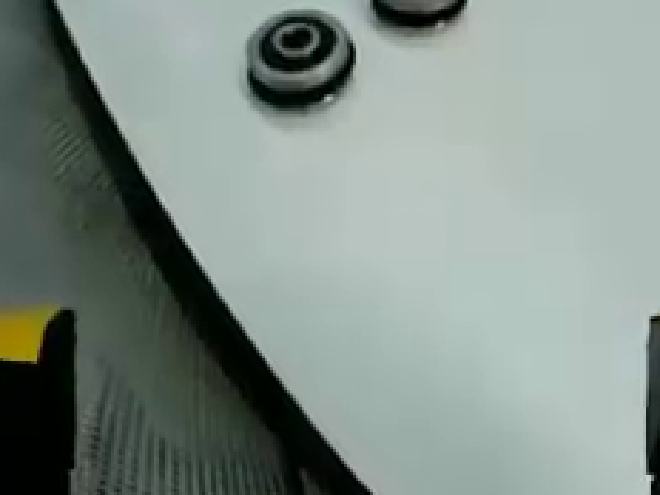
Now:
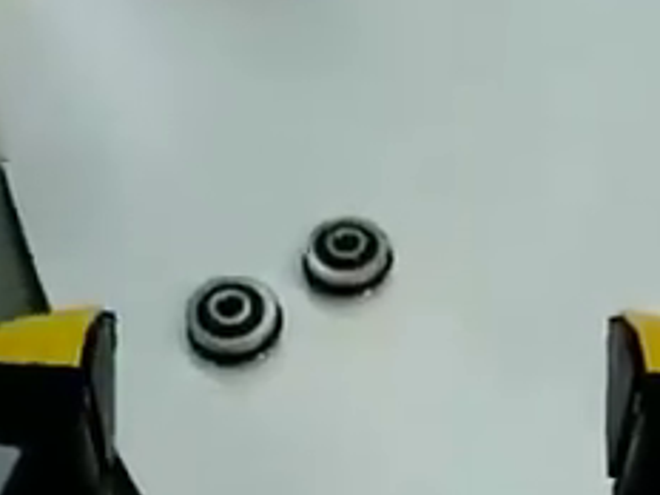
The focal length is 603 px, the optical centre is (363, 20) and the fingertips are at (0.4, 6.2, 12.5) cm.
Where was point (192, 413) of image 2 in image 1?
[254, 164]
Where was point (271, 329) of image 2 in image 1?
[341, 63]
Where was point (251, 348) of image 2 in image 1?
[319, 84]
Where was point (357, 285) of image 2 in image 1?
[430, 15]
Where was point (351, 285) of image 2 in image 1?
[424, 15]
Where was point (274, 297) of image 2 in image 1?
[343, 28]
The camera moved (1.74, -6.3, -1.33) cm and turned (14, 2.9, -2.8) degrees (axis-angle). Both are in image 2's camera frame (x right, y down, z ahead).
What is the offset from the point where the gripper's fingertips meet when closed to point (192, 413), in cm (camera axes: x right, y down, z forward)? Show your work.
In image 1: (254, 164)
Lens distortion: too large to triangulate
Depth ≈ 21.2 cm
Right of the camera ≈ -7.4 cm
Down from the camera ≈ 16.9 cm
Offset = (right, down, depth) − fingertips = (-7.4, 16.9, 21.2) − (0.4, 6.2, 12.5) = (-7.8, 10.7, 8.7) cm
Between the fingers? no
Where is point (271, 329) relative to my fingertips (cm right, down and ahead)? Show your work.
In image 1: (341, 63)
Lens distortion: too large to triangulate
Depth ≈ 24.0 cm
Right of the camera ≈ -4.1 cm
Down from the camera ≈ 13.6 cm
Offset = (right, down, depth) − fingertips = (-4.1, 13.6, 24.0) − (0.4, 6.2, 12.5) = (-4.5, 7.4, 11.5) cm
Between the fingers? no
